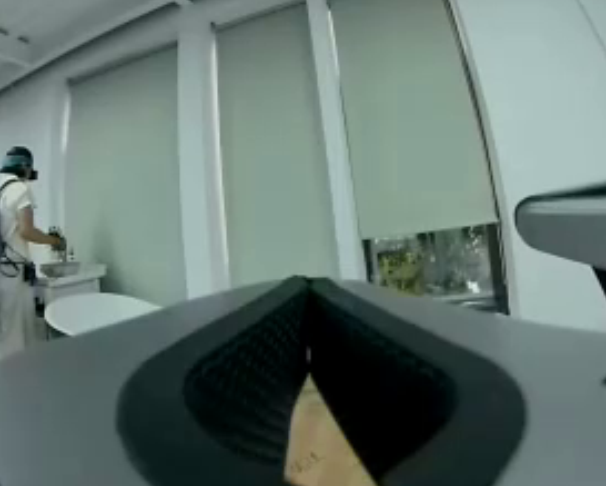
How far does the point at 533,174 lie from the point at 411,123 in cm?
67.9

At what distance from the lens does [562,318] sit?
5.016 ft

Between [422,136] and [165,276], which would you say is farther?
[165,276]

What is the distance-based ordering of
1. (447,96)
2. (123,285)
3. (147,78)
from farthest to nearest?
(123,285), (147,78), (447,96)

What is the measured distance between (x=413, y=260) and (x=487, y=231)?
0.438 m

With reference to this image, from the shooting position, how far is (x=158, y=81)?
2221 mm

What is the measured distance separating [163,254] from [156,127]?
93.0 centimetres

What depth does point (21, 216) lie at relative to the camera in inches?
67.41

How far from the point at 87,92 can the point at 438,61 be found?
9.646 ft

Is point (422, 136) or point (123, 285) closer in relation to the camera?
point (422, 136)

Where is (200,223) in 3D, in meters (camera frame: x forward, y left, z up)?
(2.064, 0.628, 0.104)

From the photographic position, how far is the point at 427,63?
5.235 ft

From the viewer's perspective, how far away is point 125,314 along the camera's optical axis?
2092 millimetres

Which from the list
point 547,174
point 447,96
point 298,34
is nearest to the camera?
point 547,174

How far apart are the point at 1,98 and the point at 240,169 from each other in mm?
3449

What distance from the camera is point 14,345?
177.3 cm

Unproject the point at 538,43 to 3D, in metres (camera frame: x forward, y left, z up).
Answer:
(1.306, -1.248, 0.924)

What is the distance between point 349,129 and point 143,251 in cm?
173.1

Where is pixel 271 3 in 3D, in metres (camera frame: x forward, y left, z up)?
(1.819, 0.211, 1.564)

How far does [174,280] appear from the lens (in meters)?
2.354

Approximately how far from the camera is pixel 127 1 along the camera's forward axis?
1857mm

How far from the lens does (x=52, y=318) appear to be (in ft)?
5.647
